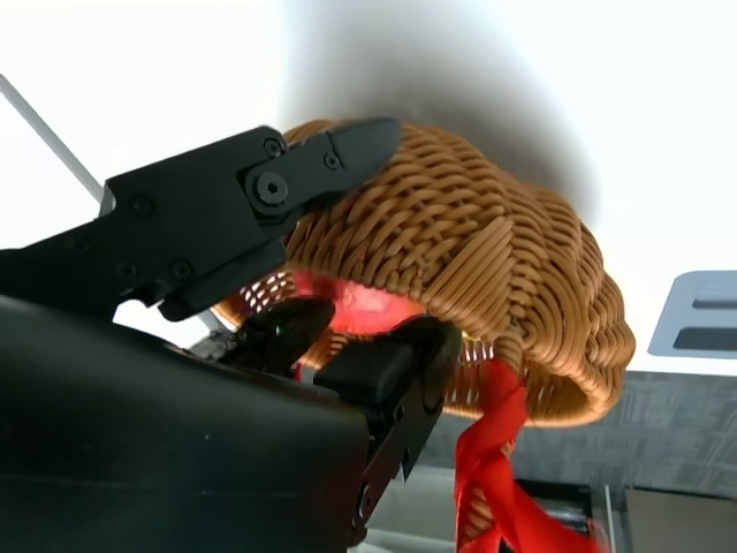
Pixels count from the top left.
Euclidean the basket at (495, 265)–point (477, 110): 11.9 centimetres
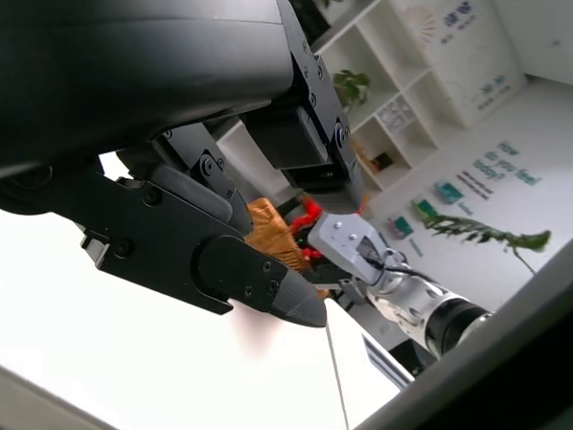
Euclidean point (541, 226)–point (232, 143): 260.3 centimetres
